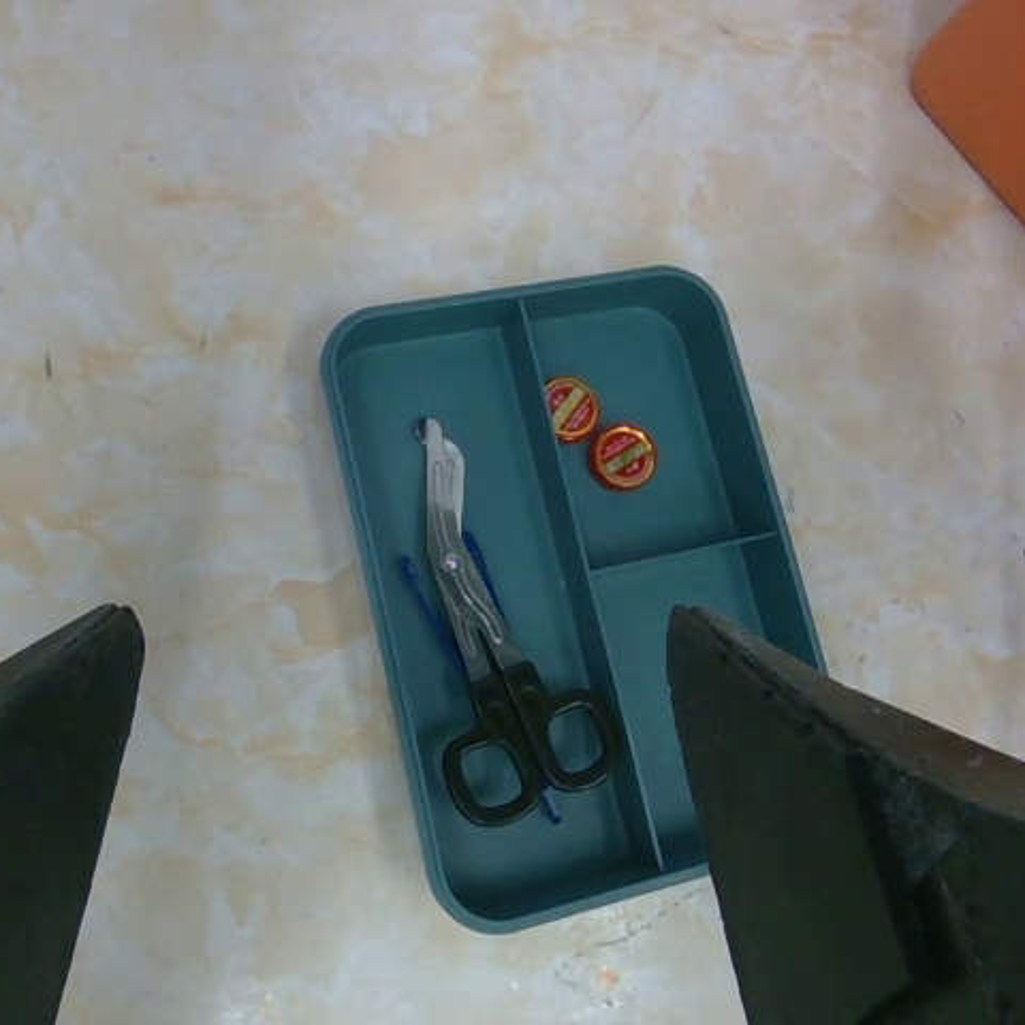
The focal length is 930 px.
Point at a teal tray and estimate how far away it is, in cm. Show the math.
Location: (601, 556)
Endpoints: (522, 287), (651, 888)
Apparent size = √((651 - 522)² + (888 - 287)²) = 615 px
True size ≈ 21.7 cm
Distance from the camera = focal length × true size / apparent size = 930 × 21.7 / 615 = 32.8 cm
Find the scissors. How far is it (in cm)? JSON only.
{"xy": [513, 703], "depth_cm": 32.0}
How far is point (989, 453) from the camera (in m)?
0.388
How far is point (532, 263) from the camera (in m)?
0.371
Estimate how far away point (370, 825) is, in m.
0.321
